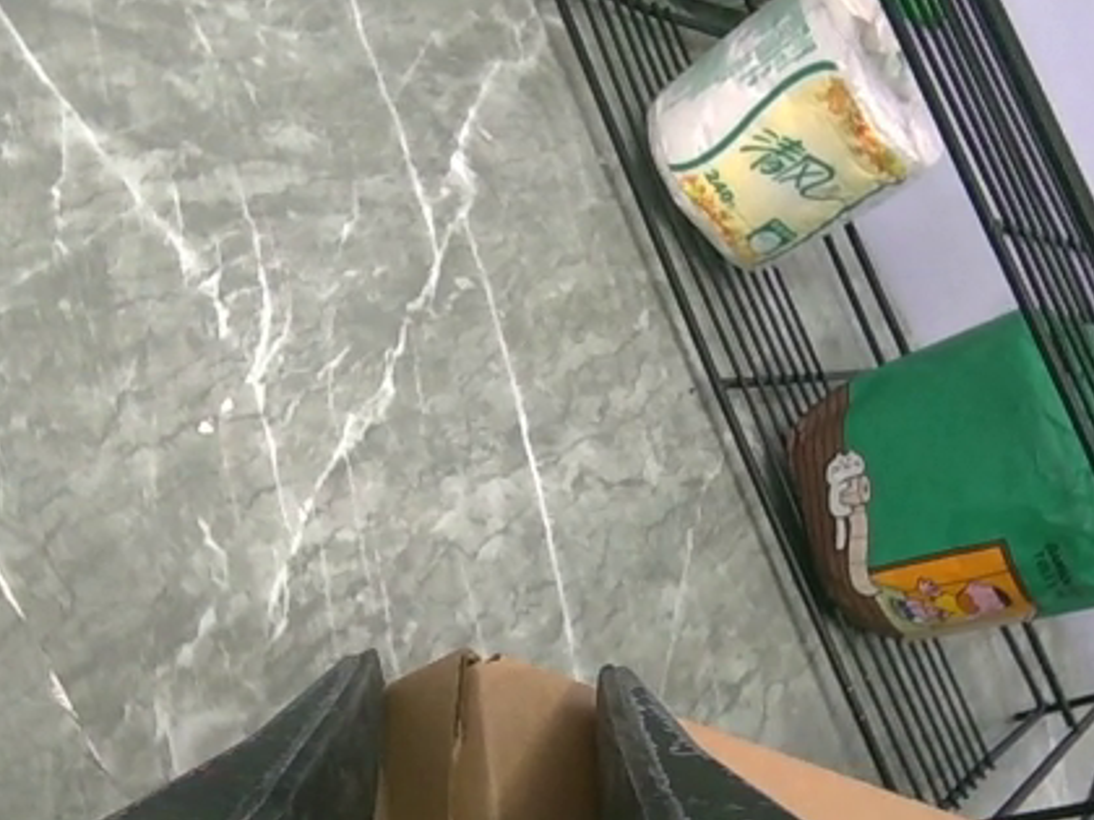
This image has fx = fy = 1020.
To tow the green bag at (957, 514) closer to the centre of the photo, which side of it should the rope be tied to, right or left?
A: right
B: left

B: left

The green bag at (957, 514) would fall on which page of a book spread, right or left, if the image is printed as-is?
A: left
B: right

B: right

